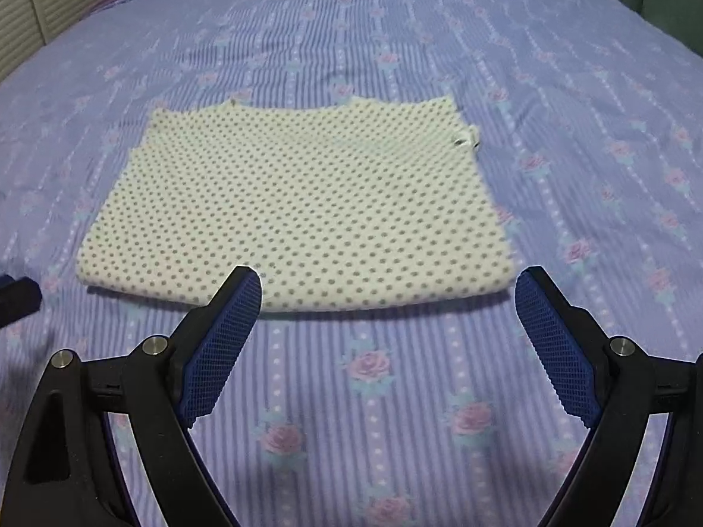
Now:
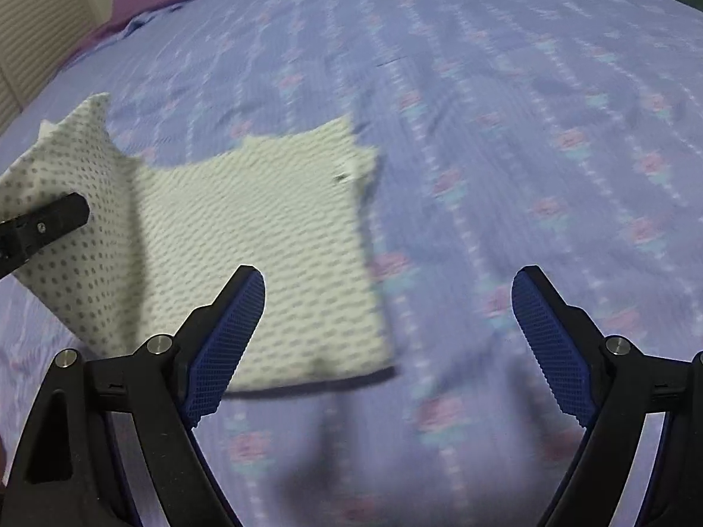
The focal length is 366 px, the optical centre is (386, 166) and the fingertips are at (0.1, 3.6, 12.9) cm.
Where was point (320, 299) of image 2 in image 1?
[459, 228]
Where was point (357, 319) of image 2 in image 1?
[491, 245]
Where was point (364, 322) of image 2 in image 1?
[496, 248]
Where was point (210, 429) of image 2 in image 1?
[328, 350]
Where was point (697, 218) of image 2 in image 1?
out of view
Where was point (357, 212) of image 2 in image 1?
[477, 168]
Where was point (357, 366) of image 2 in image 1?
[489, 283]
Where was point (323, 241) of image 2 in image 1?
[456, 185]
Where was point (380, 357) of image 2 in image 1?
[508, 276]
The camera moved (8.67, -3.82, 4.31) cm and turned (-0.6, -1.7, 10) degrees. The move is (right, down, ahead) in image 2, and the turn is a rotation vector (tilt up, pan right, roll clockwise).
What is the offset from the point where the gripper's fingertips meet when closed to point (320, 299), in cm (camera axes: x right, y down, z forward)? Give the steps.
Same point in image 1: (459, 228)
Lens distortion: small
With the camera's turn undone = (459, 228) rotated by (0.6, 1.7, -10) degrees = (480, 210)
Shift in x = 480 - 320 = 160 px
Pixels from centre = 480 - 386 = 94 px
Depth = (focal length · move right - pixels from centre · move ahead) / shift = (366 · 8.67 - 94 · 4.31) / 160 = (3173.22 - 405.14) / 160 = 2768.08 / 160 = 17.3 cm
Right of the camera ≈ -3.3 cm
Down from the camera ≈ 6.6 cm
From the fingertips = (right, down, depth) - fingertips = (-3.3, 6.6, 17.3) - (0.1, 3.6, 12.9) = (-3.4, 3.0, 4.4) cm
Would the fingertips close on that exact spot? no
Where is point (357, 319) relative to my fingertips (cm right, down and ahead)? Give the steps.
Same point in image 1: (491, 245)
Lens distortion: small
With the camera's turn undone = (491, 245) rotated by (0.6, 1.7, -10) degrees = (515, 221)
Shift in x = 515 - 357 = 158 px
Pixels from centre = 515 - 386 = 129 px
Depth = (focal length · move right - pixels from centre · move ahead) / shift = (366 · 8.67 - 129 · 4.31) / 158 = (3173.22 - 555.99) / 158 = 2617.23 / 158 = 16.6 cm
Right of the camera ≈ -1.4 cm
Down from the camera ≈ 7.4 cm
From the fingertips = (right, down, depth) - fingertips = (-1.4, 7.4, 16.6) - (0.1, 3.6, 12.9) = (-1.5, 3.8, 3.7) cm
Would the fingertips close on that exact spot? no
